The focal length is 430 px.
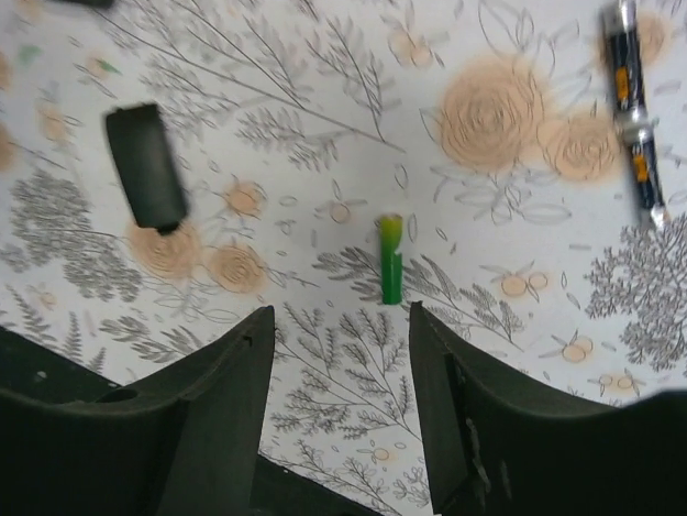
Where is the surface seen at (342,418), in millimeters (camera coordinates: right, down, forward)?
(-1, 93, 250)

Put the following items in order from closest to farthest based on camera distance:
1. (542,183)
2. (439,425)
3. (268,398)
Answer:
1. (439,425)
2. (542,183)
3. (268,398)

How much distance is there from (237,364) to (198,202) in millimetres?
141

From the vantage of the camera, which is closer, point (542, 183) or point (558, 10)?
point (558, 10)

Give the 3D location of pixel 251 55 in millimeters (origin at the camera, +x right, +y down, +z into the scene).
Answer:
(-40, -88, 187)

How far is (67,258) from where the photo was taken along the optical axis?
24.3cm

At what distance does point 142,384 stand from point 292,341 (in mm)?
156

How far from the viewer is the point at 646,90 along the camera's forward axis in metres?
0.17

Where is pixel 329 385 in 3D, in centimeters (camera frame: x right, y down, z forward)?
(-0.8, 7.2, 24.3)

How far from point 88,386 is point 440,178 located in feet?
0.85

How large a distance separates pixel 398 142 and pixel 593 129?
7.9cm

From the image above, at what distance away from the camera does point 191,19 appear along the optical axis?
18.6 cm

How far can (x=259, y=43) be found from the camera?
184 millimetres

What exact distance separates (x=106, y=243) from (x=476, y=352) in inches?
8.34

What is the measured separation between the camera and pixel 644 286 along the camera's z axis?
19.3cm

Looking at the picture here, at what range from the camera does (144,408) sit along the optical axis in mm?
63

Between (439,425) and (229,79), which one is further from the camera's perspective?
(229,79)

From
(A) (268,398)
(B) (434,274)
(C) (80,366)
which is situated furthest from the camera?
(C) (80,366)

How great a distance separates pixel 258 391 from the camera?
0.12m

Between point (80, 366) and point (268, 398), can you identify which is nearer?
point (268, 398)

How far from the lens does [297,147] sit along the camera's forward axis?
198mm

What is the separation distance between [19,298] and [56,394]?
7.3 cm

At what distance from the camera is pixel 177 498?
66 mm
